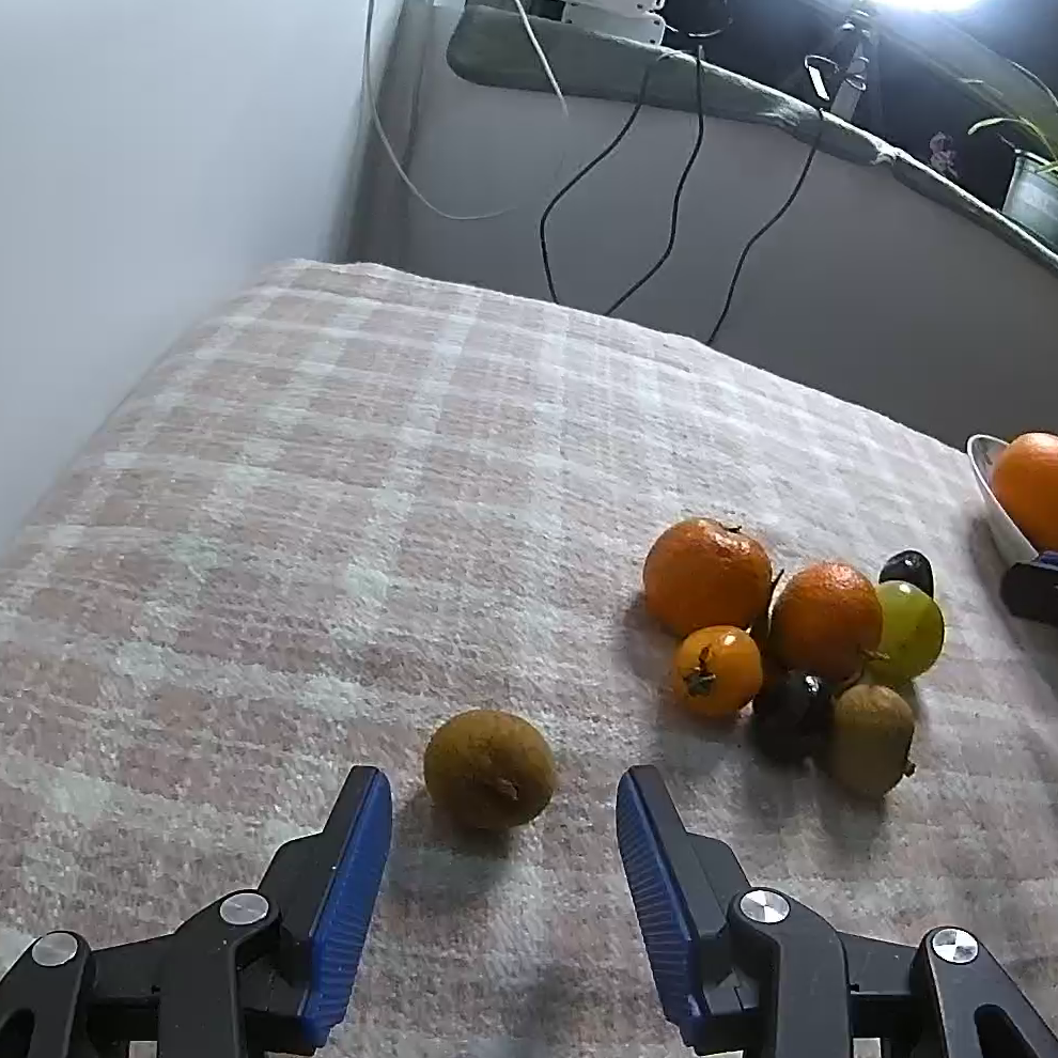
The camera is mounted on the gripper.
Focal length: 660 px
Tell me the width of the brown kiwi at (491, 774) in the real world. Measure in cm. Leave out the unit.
2.7
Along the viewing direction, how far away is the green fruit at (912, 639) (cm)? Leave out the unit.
18.9
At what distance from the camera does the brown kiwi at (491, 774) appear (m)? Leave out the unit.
0.127
